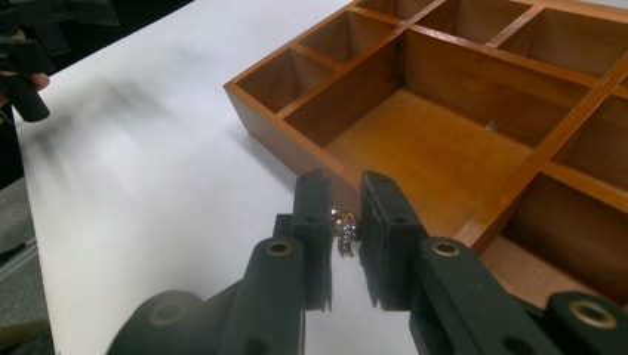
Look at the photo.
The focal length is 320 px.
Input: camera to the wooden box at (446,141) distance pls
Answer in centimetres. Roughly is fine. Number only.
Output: 22
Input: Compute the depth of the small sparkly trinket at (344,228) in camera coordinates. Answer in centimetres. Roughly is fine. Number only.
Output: 9
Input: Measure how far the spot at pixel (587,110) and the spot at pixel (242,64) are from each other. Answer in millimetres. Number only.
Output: 301
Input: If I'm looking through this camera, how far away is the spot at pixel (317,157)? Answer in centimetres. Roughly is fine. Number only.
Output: 18
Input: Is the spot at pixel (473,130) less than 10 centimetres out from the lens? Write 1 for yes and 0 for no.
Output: 0
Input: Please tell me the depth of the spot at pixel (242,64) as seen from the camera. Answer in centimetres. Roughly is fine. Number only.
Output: 35
